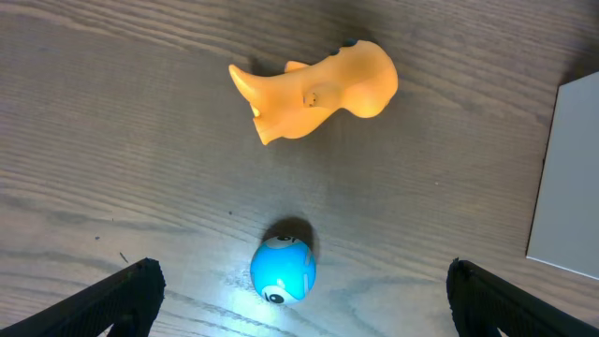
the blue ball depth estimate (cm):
25.2
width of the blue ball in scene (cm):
5.6
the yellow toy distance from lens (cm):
25.4
